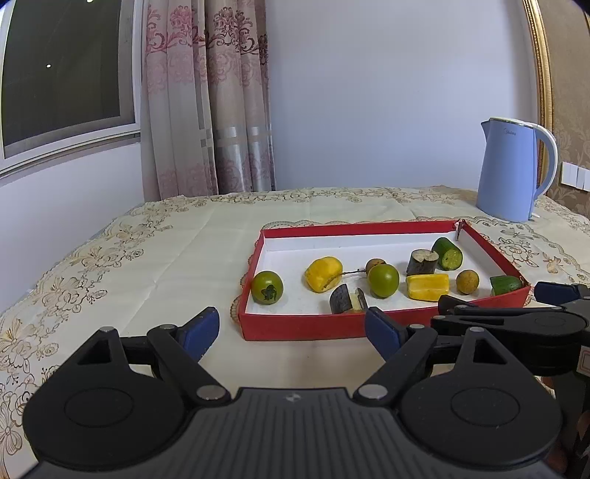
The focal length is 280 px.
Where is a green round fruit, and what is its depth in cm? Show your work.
Location: (265, 288)
Opposite edges: (250, 287), (283, 287)
Apparent size = 283 − 250 = 33 px
Real size ≈ 3.4 cm
Depth = focal length × real size / apparent size = 280 × 3.4 / 33 = 28.8 cm
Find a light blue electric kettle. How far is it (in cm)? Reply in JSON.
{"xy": [509, 192], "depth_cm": 47.0}
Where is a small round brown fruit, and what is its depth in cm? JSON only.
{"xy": [373, 261], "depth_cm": 31.6}
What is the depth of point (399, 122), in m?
1.072
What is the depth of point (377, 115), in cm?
110.2
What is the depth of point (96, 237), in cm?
50.5
